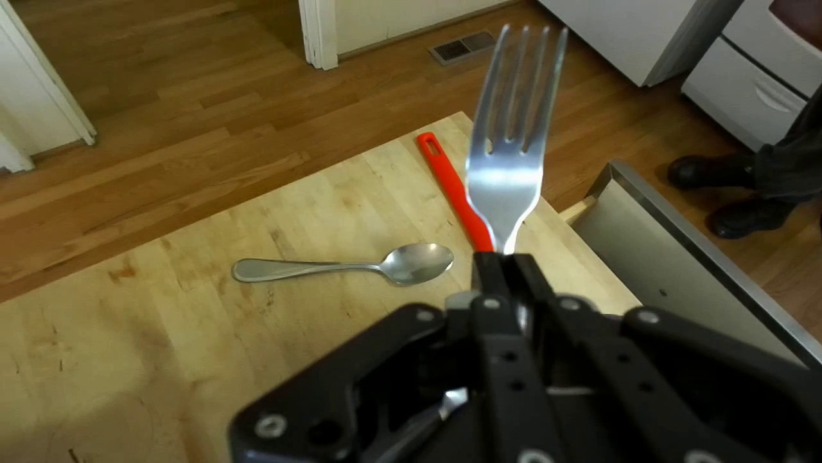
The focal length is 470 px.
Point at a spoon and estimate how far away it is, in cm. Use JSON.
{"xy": [420, 261], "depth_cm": 42.5}
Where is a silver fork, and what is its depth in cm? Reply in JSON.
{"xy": [503, 171], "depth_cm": 17.2}
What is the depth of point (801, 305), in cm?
153.1
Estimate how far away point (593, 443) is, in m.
0.083
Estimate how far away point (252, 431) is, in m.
0.082
